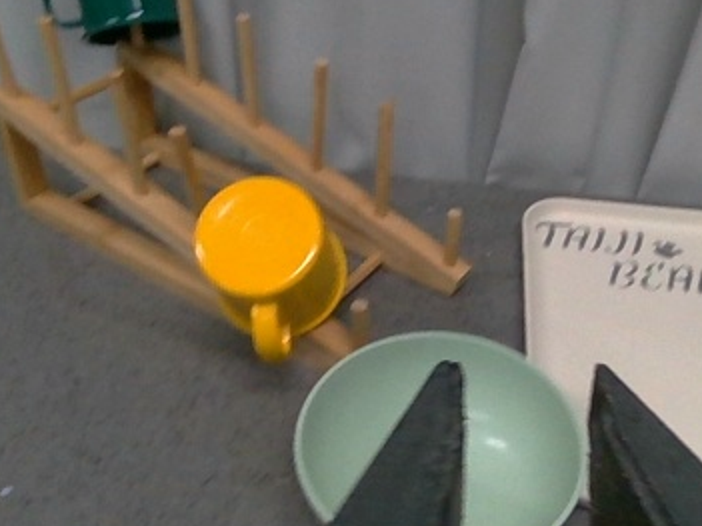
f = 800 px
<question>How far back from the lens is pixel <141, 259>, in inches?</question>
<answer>Approximately 22.0 in</answer>
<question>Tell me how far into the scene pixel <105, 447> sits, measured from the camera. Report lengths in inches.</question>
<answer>Approximately 17.6 in</answer>
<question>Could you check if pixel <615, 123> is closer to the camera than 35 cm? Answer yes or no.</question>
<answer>No</answer>
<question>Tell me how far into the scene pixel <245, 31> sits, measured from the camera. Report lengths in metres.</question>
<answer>Approximately 0.539 m</answer>
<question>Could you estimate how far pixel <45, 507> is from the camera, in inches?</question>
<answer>Approximately 16.4 in</answer>
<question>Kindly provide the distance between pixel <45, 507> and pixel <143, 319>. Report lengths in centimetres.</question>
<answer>Approximately 14.3 cm</answer>
